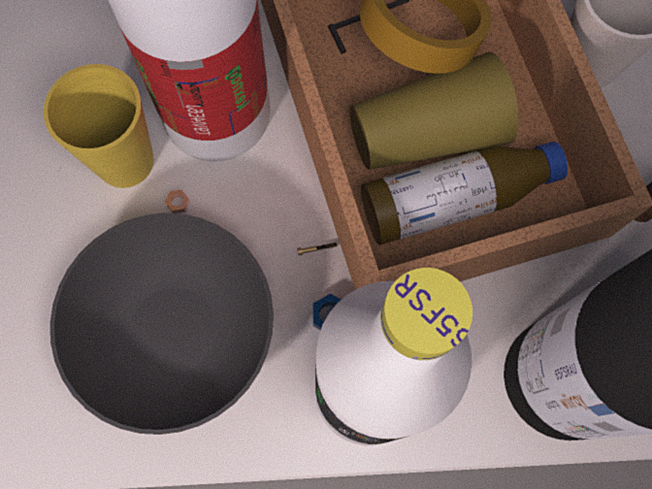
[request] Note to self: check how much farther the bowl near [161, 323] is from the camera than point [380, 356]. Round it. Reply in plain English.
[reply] The bowl near [161, 323] is farther from the camera than point [380, 356] by 25 cm.
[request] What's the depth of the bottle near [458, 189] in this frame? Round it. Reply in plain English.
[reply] The range from the camera to the bottle near [458, 189] is 54 cm.
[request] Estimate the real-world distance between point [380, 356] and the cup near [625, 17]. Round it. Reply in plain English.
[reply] The 3D distance between point [380, 356] and the cup near [625, 17] comes to 43 cm.
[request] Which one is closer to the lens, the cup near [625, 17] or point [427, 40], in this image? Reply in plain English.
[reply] Comparing how far the cup near [625, 17] and point [427, 40] are from the camera, the nearer is point [427, 40].
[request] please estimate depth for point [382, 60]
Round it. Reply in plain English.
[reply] Along the camera's viewing axis, point [382, 60] is 62 cm out.
